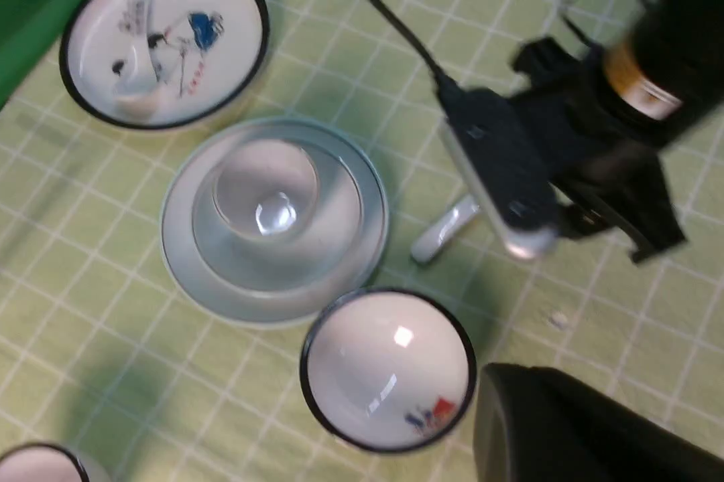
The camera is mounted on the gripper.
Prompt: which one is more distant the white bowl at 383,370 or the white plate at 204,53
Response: The white plate.

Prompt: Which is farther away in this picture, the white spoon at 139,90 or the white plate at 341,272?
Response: The white spoon.

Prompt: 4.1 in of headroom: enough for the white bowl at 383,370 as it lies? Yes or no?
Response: Yes.

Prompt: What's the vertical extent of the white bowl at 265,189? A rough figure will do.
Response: 3 in.

